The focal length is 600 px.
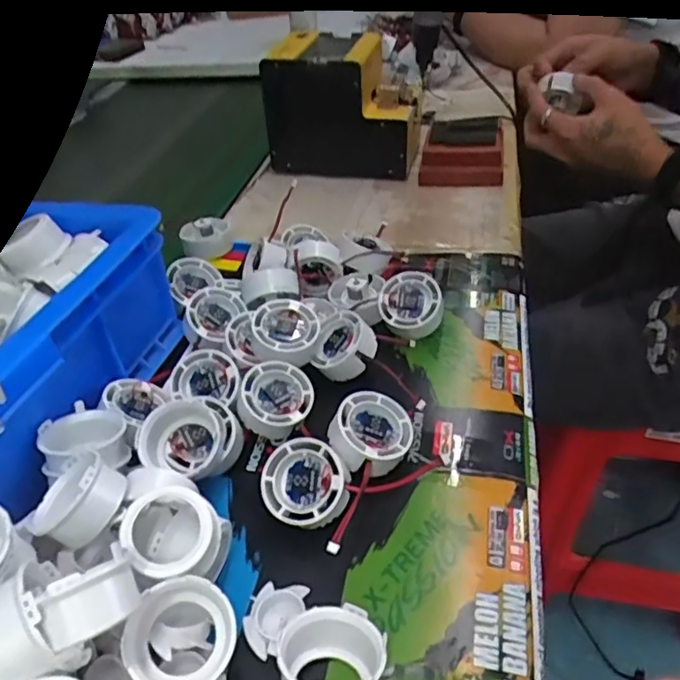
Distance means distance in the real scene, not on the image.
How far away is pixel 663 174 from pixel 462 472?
0.39m

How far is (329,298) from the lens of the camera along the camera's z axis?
566 millimetres

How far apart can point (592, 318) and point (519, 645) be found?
50.9 centimetres

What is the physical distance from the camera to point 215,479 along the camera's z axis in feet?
1.42

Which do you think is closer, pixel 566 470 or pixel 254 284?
pixel 254 284

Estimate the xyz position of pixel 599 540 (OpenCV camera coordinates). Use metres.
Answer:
(0.534, 0.412, 1.238)

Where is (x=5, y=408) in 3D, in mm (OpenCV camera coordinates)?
(-190, 39, 342)

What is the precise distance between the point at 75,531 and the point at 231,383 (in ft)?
0.52

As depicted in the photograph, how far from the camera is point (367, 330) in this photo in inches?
19.15

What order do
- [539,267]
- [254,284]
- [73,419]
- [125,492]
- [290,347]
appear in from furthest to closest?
[539,267] → [254,284] → [290,347] → [73,419] → [125,492]

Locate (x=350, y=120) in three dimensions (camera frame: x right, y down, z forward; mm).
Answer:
(13, -278, 761)

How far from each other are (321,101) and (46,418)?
52.7cm

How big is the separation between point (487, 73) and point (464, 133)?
2.164 ft

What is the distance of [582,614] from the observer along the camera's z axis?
40.07 inches

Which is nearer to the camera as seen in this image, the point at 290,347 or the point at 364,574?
the point at 364,574

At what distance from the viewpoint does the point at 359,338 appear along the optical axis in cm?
47.2

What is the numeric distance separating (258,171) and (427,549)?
58.9 cm

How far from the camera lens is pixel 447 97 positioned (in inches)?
41.27

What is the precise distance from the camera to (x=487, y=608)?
337mm

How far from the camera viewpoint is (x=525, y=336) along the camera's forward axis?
51.8cm

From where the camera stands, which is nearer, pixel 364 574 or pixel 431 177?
pixel 364 574

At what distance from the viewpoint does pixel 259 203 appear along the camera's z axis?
2.477 ft

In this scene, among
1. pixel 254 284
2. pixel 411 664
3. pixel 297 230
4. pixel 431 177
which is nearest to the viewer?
pixel 411 664
